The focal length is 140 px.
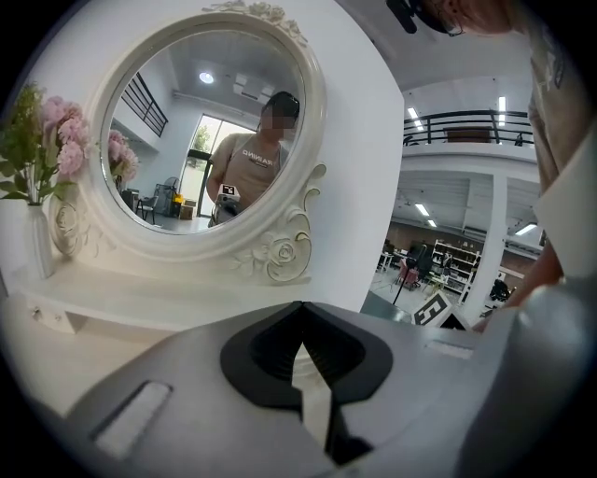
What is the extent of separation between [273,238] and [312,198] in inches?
5.24

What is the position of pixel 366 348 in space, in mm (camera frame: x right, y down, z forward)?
(27, 46, 45)

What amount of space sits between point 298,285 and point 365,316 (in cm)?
32.8

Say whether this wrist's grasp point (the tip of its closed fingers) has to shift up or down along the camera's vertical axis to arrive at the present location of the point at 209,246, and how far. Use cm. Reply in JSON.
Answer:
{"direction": "up", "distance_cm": 3.3}

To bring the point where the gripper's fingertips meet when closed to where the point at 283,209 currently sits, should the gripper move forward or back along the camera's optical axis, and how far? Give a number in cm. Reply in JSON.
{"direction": "forward", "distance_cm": 18.5}

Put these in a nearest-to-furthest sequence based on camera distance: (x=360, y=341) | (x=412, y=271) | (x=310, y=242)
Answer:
(x=360, y=341)
(x=310, y=242)
(x=412, y=271)

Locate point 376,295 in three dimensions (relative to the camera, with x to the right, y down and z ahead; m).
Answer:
(1.458, 1.153, 2.397)

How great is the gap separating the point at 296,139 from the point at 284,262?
283mm

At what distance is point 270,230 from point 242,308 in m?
0.190

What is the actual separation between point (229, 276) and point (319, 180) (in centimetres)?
30.6

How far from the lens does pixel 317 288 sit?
48.1 centimetres

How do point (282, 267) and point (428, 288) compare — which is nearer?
point (282, 267)

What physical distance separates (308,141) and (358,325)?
0.340 meters

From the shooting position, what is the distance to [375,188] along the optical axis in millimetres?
544

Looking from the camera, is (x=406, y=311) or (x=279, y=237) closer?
(x=279, y=237)

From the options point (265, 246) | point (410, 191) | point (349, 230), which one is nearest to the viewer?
point (265, 246)

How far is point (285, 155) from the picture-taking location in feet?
0.941

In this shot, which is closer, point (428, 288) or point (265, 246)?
point (265, 246)

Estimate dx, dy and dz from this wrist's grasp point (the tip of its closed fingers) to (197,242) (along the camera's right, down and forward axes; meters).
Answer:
(-0.196, -0.040, 0.117)

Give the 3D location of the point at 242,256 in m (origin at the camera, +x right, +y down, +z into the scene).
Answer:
(-0.123, 0.045, 0.287)

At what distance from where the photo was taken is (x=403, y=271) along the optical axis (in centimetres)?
345.7

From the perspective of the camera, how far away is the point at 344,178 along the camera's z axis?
1.412 ft

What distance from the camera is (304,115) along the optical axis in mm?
277

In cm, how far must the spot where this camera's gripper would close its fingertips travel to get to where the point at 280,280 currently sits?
24.8

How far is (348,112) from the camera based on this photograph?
0.370 meters

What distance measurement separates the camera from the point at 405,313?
183.9 centimetres

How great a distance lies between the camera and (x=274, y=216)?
288 mm
